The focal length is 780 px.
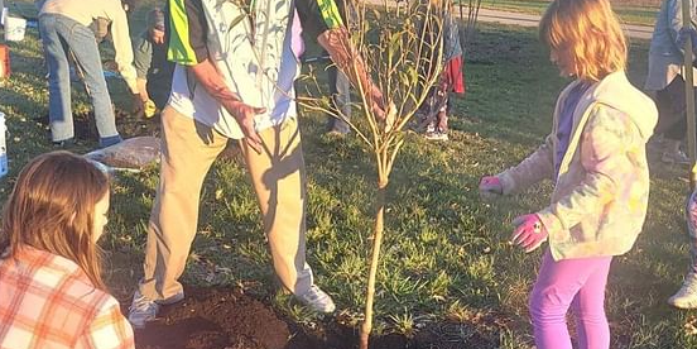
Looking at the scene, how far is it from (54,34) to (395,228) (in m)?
3.59

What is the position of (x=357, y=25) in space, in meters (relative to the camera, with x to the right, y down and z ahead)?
(0.03, -0.54, 2.83)

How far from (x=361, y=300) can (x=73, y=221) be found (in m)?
1.86

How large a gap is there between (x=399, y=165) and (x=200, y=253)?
2.27 meters

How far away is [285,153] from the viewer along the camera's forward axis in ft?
11.1

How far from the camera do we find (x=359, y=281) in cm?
394

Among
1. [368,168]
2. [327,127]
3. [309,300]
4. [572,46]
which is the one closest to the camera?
[572,46]

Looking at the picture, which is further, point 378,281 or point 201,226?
point 201,226

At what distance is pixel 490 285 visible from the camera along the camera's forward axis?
12.9 ft

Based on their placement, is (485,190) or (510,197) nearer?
(485,190)

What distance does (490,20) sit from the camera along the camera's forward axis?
53.5 feet

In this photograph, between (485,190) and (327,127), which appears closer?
(485,190)

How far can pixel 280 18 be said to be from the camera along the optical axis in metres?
3.19

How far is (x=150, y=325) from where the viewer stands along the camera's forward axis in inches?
136

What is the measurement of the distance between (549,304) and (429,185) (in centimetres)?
298

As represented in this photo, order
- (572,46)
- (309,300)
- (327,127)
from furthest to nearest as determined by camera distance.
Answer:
(327,127) > (309,300) > (572,46)

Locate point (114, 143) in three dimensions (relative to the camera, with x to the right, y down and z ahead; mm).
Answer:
(-1981, -263, 6708)

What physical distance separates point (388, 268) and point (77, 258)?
2186 mm

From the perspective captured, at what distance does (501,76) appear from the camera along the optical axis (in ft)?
36.1

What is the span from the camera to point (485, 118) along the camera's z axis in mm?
8241

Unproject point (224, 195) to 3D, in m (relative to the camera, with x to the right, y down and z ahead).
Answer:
(-0.82, 0.14, 5.23)

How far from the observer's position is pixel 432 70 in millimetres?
2845

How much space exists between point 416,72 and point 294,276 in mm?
1303
